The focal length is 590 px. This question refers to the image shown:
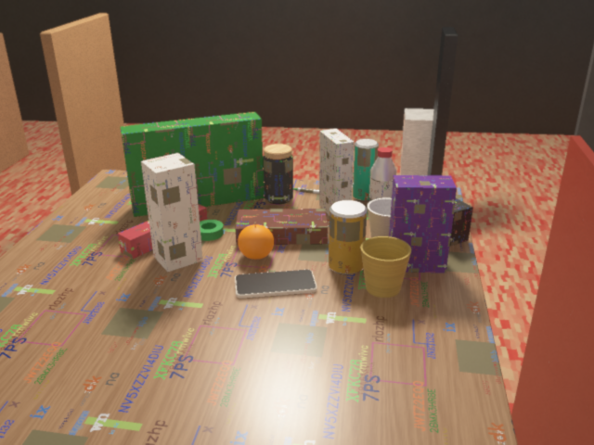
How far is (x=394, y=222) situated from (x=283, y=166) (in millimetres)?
352

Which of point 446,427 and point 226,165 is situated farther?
point 226,165

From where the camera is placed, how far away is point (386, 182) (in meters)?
1.24

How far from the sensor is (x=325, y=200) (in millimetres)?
1306

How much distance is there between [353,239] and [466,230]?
0.27 meters

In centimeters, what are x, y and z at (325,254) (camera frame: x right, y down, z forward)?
(5.4, 6.2, 115.0)

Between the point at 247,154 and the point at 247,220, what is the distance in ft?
0.63

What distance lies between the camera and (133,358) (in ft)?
2.88

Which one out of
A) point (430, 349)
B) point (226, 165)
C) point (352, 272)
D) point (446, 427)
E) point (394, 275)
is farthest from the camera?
point (226, 165)

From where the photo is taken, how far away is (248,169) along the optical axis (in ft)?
4.38

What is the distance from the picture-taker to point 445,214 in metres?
1.03

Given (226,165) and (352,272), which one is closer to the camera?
(352,272)

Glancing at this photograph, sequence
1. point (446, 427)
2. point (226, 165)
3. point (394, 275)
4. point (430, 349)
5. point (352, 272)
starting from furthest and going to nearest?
point (226, 165) > point (352, 272) > point (394, 275) > point (430, 349) > point (446, 427)

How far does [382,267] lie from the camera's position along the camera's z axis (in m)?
0.98

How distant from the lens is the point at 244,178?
1343mm

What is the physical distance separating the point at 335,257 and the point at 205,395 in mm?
370

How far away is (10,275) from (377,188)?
29.14 inches

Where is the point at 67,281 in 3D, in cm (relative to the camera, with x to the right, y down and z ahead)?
(-41.8, 10.7, 106.7)

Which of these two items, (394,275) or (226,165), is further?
(226,165)

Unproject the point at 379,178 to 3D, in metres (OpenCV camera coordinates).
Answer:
(0.170, -0.092, 1.242)

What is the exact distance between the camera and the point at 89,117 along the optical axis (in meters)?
2.27

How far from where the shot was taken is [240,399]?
2.635 ft

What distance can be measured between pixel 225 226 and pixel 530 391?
90.4 cm
